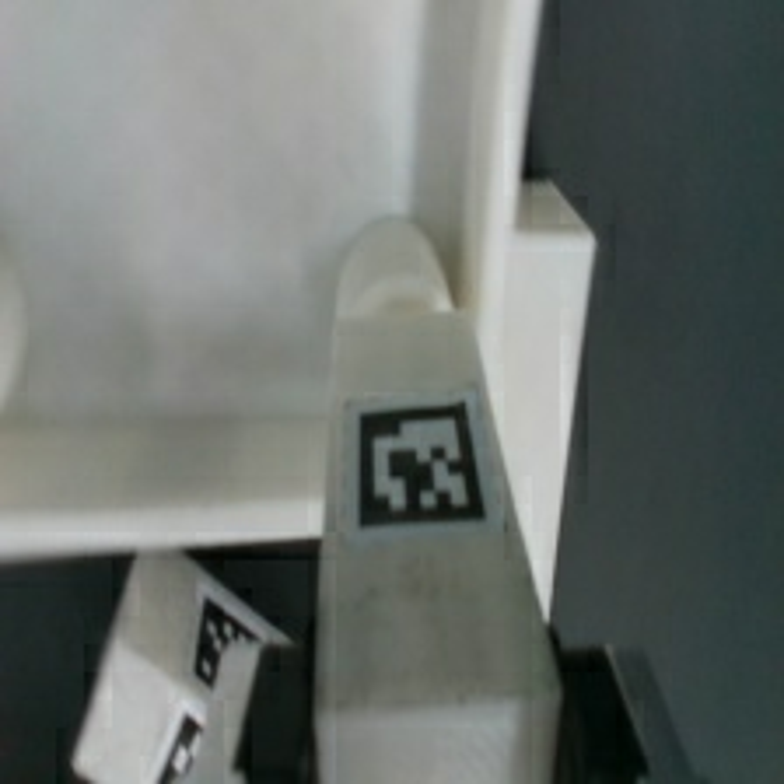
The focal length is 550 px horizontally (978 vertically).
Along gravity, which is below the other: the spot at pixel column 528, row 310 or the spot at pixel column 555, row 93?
the spot at pixel column 555, row 93
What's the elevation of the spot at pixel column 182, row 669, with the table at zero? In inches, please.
0.8 inches
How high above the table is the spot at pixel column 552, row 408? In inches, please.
1.2 inches
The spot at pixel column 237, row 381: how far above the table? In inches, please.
0.0 inches
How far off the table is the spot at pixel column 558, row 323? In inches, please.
1.2 inches
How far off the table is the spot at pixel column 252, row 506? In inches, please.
0.8 inches
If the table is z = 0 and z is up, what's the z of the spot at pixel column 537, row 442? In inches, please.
1.2 inches
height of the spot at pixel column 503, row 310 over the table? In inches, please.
1.1 inches
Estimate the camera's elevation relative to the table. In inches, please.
5.9 inches
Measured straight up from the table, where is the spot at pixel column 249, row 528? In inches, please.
0.8 inches
